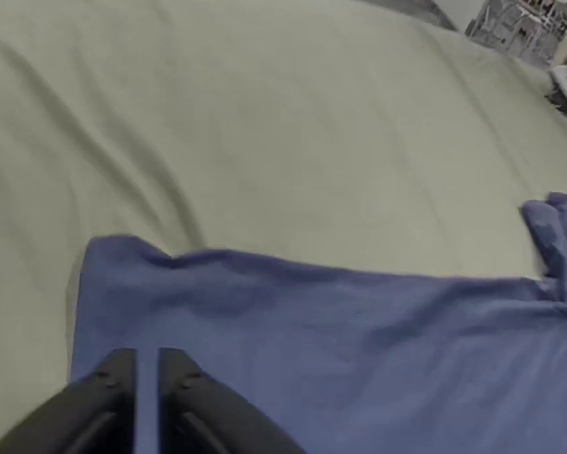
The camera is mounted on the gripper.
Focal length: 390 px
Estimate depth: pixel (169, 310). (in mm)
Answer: 216 millimeters
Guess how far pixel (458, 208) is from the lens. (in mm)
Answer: 389 millimeters
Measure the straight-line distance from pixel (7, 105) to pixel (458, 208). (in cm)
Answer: 44.8 centimeters
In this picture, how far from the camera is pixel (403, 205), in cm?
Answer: 35.5 centimeters
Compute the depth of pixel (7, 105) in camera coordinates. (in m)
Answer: 0.260 meters
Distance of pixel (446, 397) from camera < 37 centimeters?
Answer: Yes
